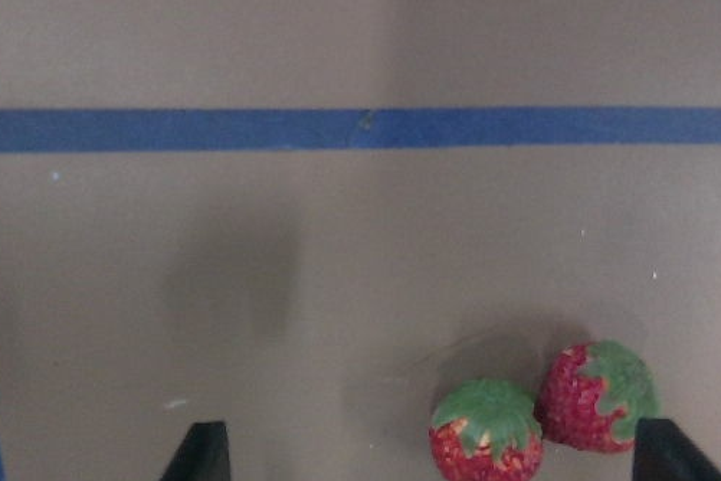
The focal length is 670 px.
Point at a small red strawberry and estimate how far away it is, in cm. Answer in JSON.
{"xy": [487, 445], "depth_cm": 17.5}
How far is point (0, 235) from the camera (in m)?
0.16
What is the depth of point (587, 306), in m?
0.20
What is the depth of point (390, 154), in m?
0.17
